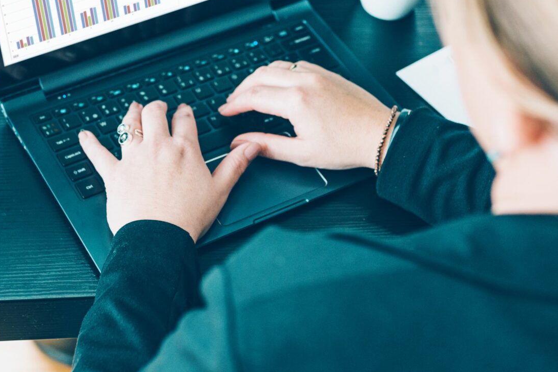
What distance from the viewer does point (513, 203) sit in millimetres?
581

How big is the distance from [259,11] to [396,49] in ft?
0.55

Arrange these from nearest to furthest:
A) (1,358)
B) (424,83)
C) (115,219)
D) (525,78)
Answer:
(525,78) → (115,219) → (424,83) → (1,358)

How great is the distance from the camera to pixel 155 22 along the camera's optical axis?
950 millimetres

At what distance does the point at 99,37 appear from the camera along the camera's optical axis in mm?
924

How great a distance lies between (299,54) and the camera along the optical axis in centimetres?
100

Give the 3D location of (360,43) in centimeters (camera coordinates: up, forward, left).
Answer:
(17, 104, -10)

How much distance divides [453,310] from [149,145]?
1.44 ft

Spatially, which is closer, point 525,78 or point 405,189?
point 525,78

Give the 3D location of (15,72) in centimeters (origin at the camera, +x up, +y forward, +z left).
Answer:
(12, 88, 27)

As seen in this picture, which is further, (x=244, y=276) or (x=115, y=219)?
(x=115, y=219)

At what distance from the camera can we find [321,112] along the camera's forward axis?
0.89 metres

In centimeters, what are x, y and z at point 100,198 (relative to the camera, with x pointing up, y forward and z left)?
(-1, 86, 17)

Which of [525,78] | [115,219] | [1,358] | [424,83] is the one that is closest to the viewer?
[525,78]

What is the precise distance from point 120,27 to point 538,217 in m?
0.56

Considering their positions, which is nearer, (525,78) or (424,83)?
(525,78)

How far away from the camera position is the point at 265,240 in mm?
549

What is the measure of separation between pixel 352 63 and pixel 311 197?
0.63ft

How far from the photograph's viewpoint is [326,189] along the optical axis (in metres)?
0.89

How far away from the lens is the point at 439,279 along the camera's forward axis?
0.49m

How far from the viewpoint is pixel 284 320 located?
0.50 metres

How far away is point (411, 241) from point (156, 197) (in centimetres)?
33

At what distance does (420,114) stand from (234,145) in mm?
191
